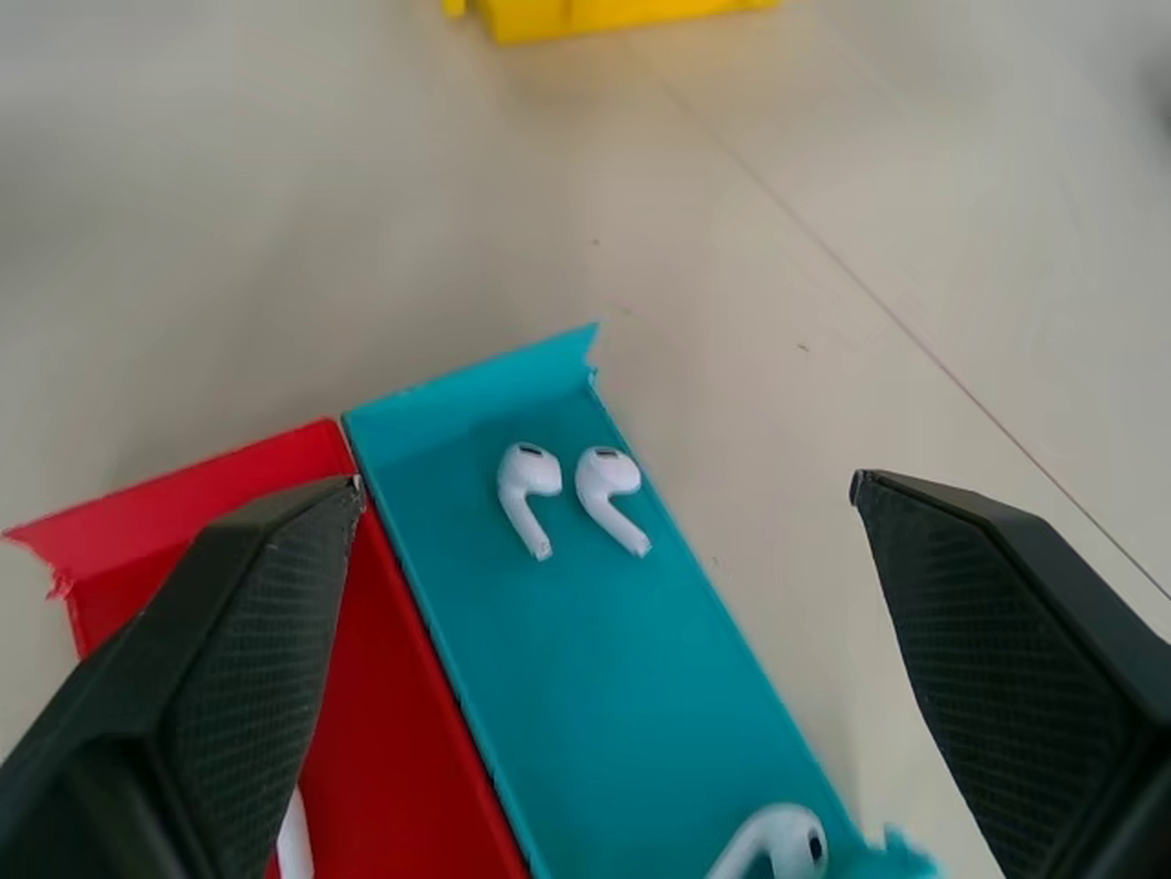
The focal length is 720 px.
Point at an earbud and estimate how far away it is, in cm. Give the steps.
Pixel: (531, 471)
Endpoints: (529, 444), (529, 550)
Apparent size = 550 - 444 = 106 px
True size ≈ 3.3 cm
Depth = focal length × true size / apparent size = 720 × 3.3 / 106 = 22.4 cm
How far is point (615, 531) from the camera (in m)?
0.222
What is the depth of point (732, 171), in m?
0.310
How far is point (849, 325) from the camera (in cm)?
28.3
